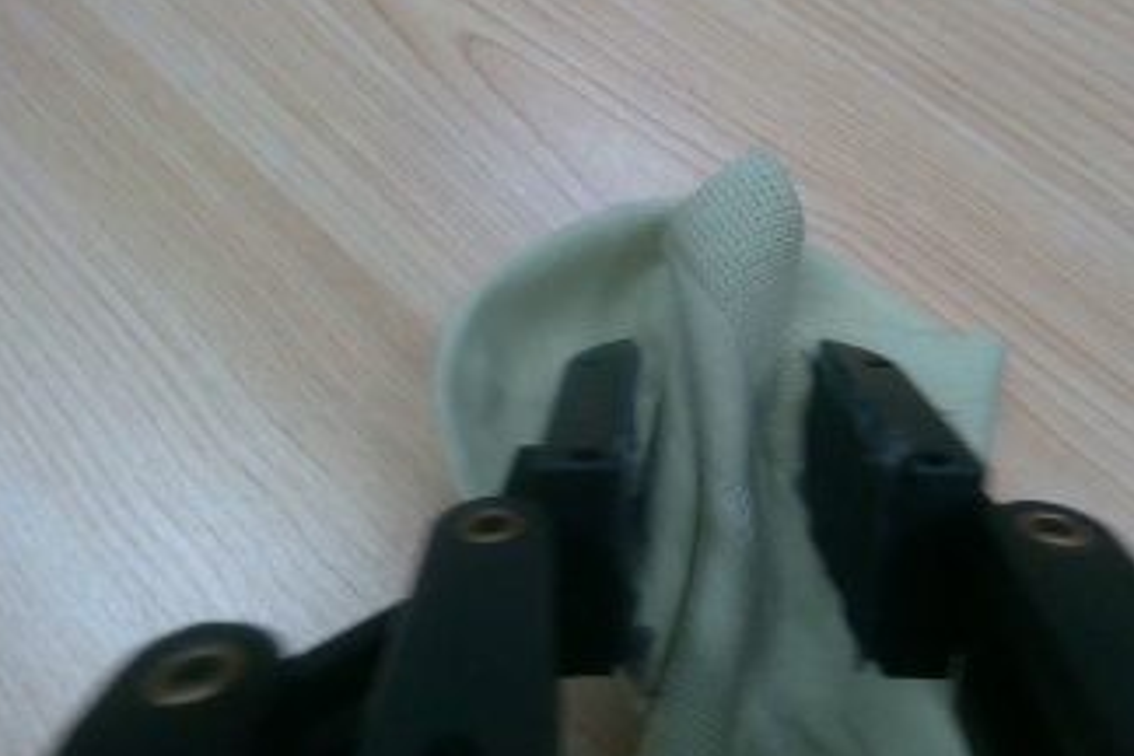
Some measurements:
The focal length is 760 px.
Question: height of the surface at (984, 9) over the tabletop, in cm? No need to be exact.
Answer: 0cm

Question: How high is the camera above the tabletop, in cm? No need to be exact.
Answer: 11cm

